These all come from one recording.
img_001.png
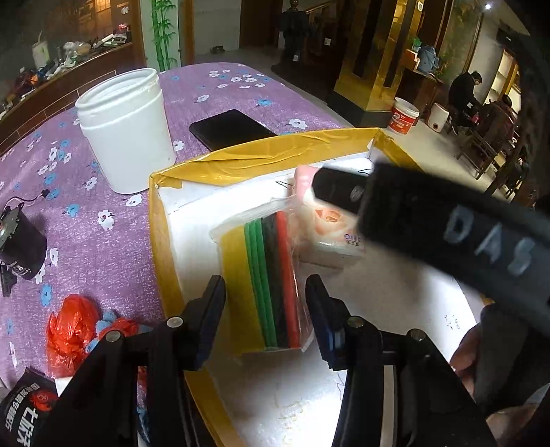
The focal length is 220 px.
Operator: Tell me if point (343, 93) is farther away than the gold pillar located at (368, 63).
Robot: Yes.
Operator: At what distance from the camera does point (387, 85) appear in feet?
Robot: 5.0 feet.
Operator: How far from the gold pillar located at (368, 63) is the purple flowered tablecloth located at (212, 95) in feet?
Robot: 6.0 feet.
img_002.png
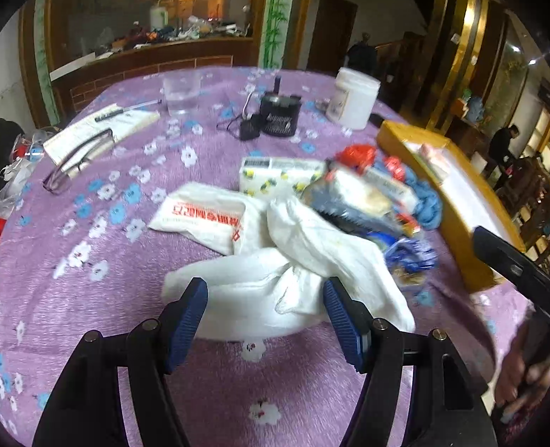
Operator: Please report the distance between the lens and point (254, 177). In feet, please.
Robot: 0.5 feet.
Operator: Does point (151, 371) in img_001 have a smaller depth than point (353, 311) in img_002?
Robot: Yes.
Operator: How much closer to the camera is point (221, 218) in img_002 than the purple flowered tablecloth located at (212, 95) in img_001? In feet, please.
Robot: 0.5 feet.
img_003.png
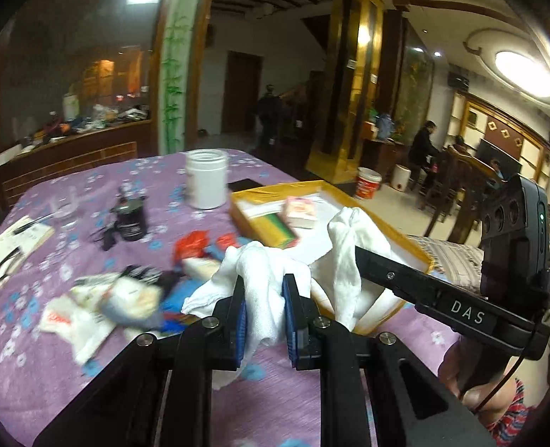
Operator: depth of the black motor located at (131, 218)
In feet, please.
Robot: 1.0 feet.
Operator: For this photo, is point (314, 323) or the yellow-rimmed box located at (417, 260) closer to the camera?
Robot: Point (314, 323).
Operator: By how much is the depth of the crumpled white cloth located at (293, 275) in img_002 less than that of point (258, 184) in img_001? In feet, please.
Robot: 0.2 feet.
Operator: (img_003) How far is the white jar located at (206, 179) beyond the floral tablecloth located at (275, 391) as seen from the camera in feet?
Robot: 0.8 feet.
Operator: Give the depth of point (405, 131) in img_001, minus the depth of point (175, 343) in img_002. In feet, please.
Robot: 6.1 feet.
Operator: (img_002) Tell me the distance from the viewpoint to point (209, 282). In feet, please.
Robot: 0.4 feet.
